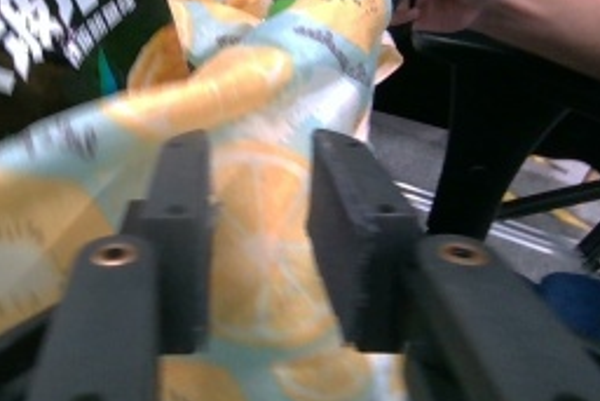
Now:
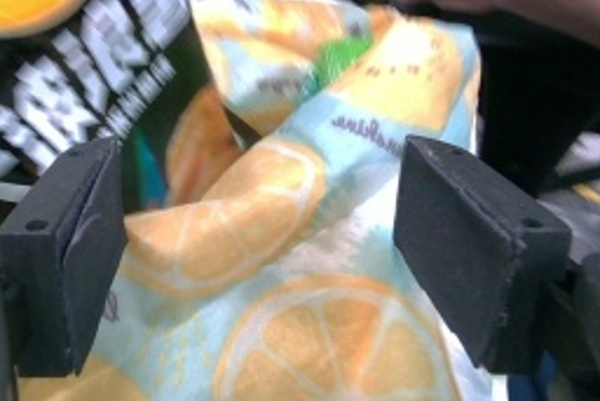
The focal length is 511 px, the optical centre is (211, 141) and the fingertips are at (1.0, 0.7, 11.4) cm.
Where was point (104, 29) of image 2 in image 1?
out of view
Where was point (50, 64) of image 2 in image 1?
out of view
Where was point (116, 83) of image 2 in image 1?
[83, 4]
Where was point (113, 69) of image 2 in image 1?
out of view
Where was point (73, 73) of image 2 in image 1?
out of view
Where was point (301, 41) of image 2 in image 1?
[261, 7]
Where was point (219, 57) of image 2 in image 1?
[185, 15]
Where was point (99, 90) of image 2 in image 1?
[67, 6]
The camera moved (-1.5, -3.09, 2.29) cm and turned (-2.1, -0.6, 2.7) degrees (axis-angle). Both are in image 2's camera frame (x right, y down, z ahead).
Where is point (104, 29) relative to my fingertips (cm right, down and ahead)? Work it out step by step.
In image 1: out of view, so can't triangulate
Depth by eye ≈ 12.8 cm
Right of the camera = (x - centre x) * depth / focal length = (104 - 211) * 12.8 / 511 = -2.7 cm
Down from the camera = (y - centre y) * depth / focal length = (29 - 141) * 12.8 / 511 = -2.8 cm
From the fingertips = (right, down, depth) - fingertips = (-2.7, -2.8, 12.8) - (1.0, 0.7, 11.4) = (-3.7, -3.5, 1.4) cm
If I closed now, would that point be between the fingertips? no
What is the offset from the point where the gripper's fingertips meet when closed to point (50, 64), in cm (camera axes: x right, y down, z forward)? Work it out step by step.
In image 1: out of view, so can't triangulate
Depth by eye ≈ 11.8 cm
Right of the camera = (x - centre x) * depth / focal length = (50 - 211) * 11.8 / 511 = -3.7 cm
Down from the camera = (y - centre y) * depth / focal length = (64 - 141) * 11.8 / 511 = -1.8 cm
From the fingertips = (right, down, depth) - fingertips = (-3.7, -1.8, 11.8) - (1.0, 0.7, 11.4) = (-4.7, -2.5, 0.4) cm
If I closed now, would that point be between the fingertips? no
